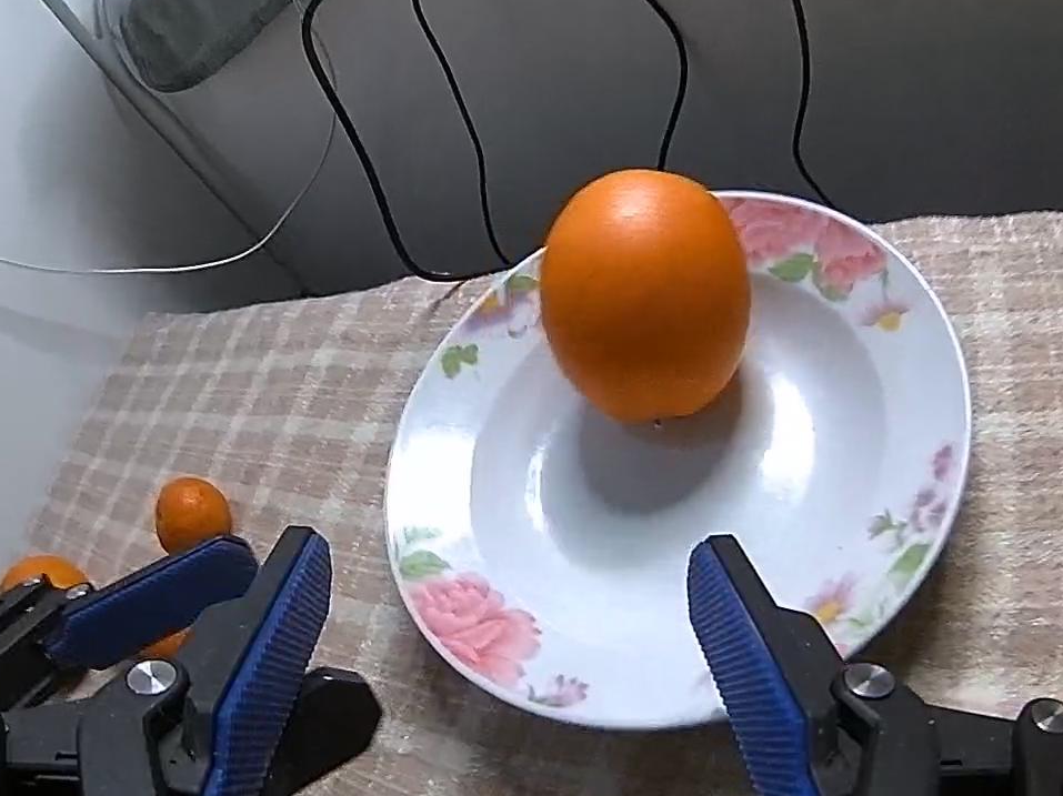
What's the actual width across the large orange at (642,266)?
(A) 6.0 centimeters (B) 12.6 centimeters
A
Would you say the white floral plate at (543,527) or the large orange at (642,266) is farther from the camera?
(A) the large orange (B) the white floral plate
B
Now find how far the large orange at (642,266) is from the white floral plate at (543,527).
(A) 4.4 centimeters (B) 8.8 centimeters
B
